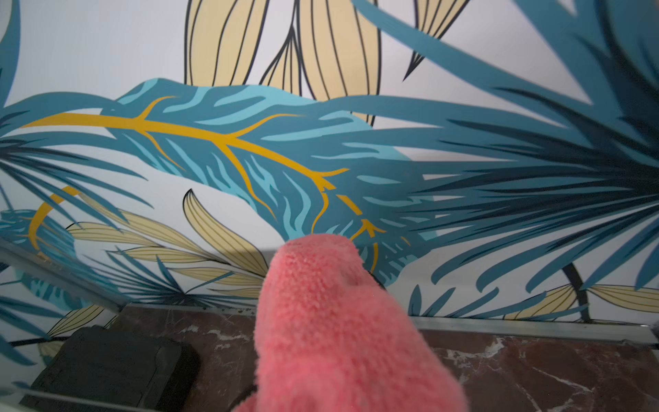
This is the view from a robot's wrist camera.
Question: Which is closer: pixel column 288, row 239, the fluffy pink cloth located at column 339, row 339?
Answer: the fluffy pink cloth located at column 339, row 339

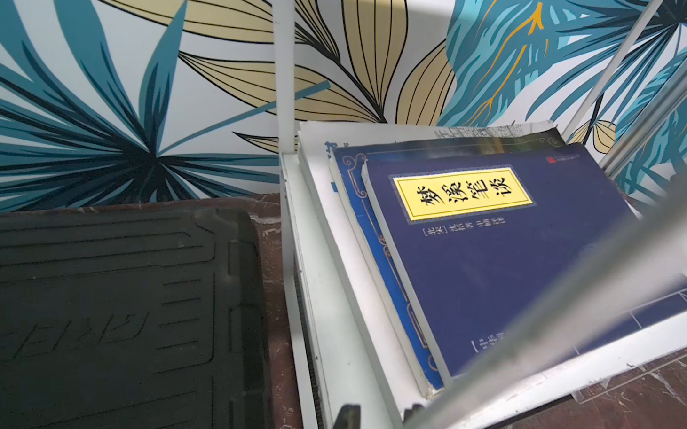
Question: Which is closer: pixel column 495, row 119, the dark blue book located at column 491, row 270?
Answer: the dark blue book located at column 491, row 270

